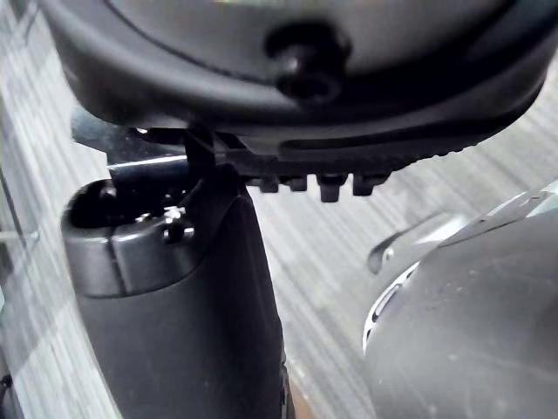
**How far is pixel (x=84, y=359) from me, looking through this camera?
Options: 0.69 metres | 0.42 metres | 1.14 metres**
1.14 metres

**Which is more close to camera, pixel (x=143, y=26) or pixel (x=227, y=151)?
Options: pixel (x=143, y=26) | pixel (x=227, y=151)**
pixel (x=143, y=26)

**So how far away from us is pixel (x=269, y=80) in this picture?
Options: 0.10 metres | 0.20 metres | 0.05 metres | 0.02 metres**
0.05 metres

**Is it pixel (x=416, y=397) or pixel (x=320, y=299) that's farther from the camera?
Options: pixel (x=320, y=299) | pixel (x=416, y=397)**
pixel (x=320, y=299)

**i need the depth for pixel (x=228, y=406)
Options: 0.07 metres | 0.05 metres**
0.07 metres

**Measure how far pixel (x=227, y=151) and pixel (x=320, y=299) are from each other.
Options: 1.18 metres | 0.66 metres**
0.66 metres

